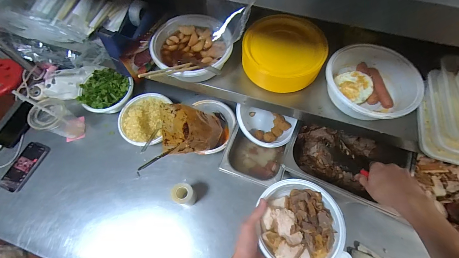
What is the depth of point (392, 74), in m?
0.397
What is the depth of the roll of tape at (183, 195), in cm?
57.3
